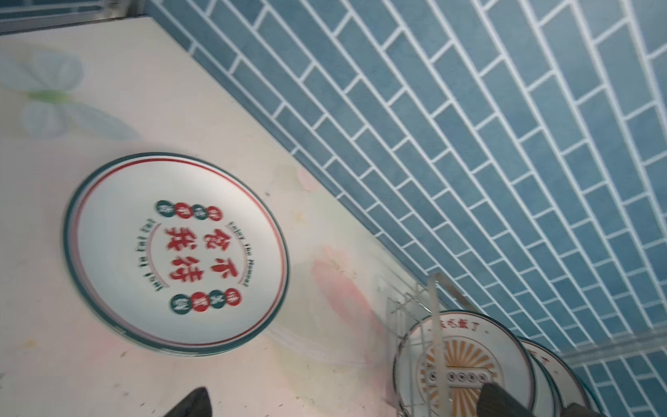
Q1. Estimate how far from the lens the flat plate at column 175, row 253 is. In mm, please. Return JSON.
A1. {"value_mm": 274}

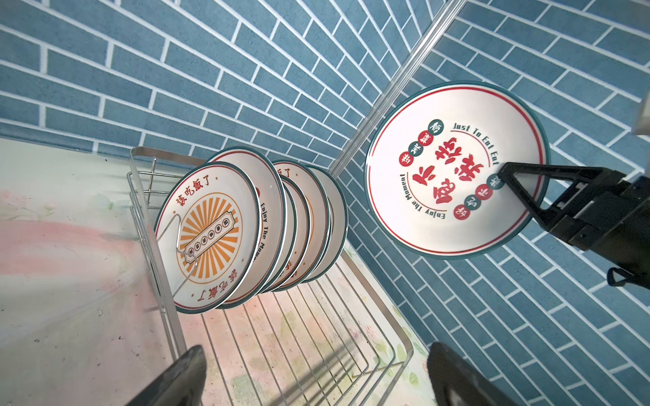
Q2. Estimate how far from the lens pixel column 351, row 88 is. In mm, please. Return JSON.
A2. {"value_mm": 640}

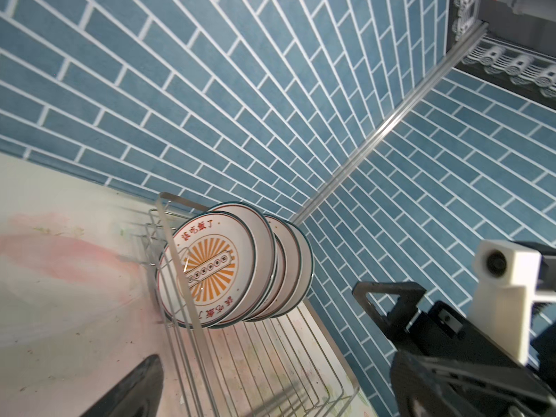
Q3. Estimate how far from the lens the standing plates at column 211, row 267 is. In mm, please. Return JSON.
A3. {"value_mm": 377}

